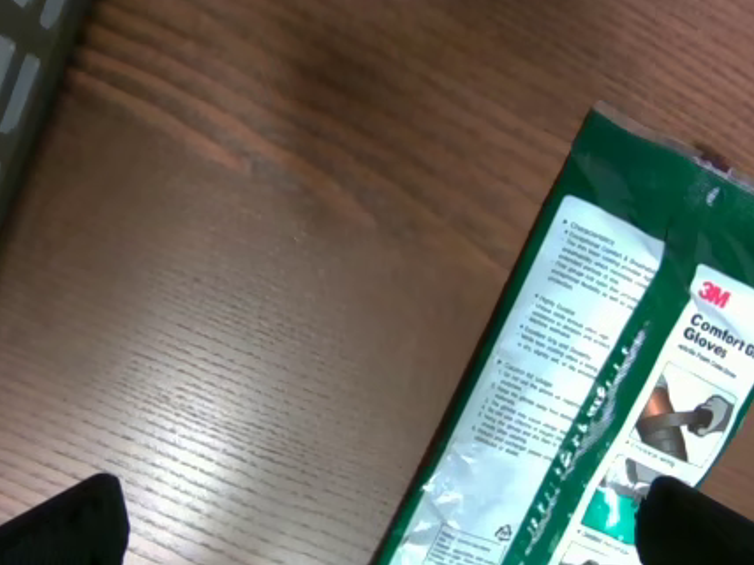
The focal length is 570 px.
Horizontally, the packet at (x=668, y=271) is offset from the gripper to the right.
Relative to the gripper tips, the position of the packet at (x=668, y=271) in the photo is higher.
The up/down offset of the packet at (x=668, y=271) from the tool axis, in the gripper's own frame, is 2.6 cm down.
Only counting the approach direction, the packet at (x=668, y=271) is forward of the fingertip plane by 16.5 cm.
